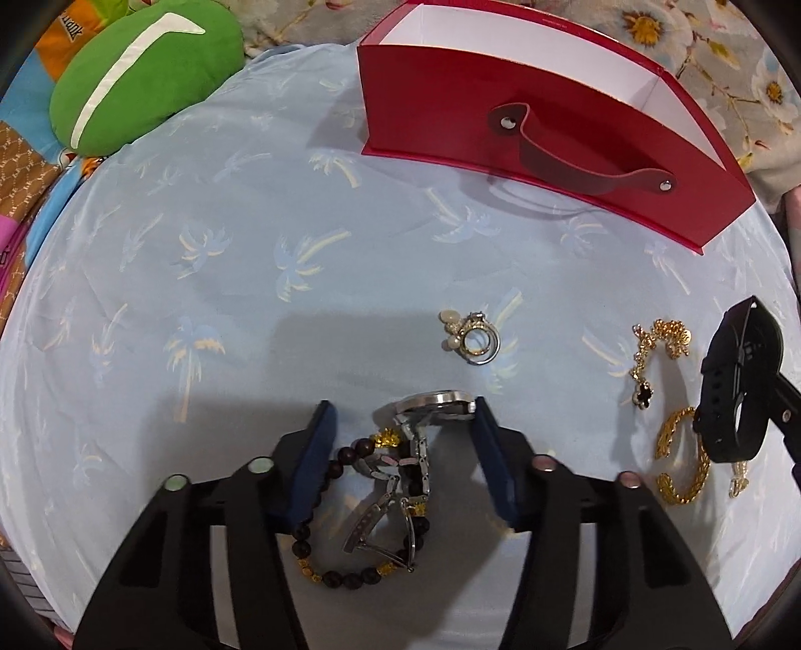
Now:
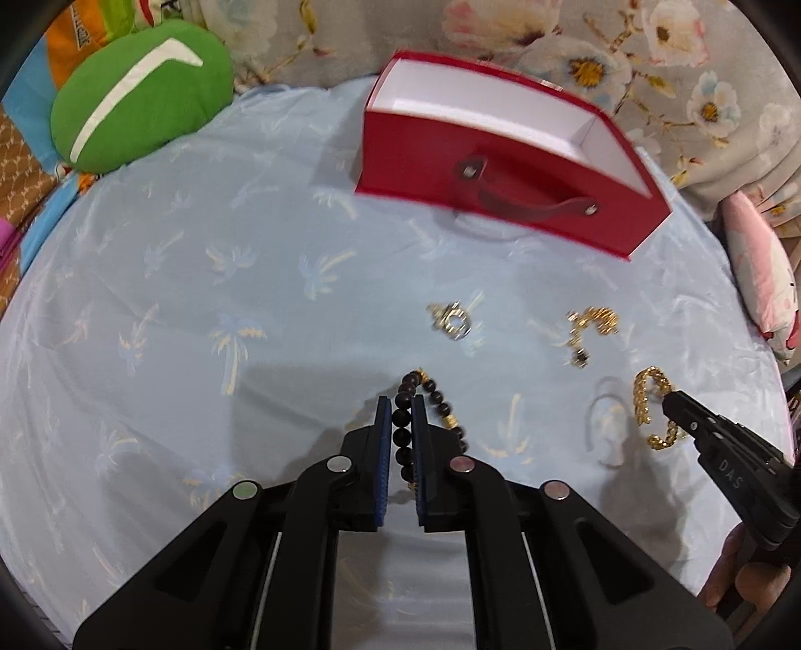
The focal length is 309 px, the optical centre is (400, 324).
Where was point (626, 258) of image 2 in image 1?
[699, 251]
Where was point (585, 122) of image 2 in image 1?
[647, 82]
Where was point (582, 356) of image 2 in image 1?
[646, 391]
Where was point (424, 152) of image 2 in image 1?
[445, 98]
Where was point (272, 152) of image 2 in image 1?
[272, 113]
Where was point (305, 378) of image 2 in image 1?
[264, 411]
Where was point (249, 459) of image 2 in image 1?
hidden
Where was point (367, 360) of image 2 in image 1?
[344, 392]
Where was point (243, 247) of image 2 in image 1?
[217, 230]
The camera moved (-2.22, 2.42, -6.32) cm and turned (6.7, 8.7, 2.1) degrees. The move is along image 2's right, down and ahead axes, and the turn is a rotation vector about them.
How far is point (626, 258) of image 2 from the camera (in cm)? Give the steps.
In image 1: (699, 251)
Lens distortion: too large to triangulate
Estimated depth ≈ 29.7 cm
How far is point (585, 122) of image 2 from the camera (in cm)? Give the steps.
In image 1: (647, 82)
Lens distortion: too large to triangulate
Estimated depth ≈ 34.8 cm
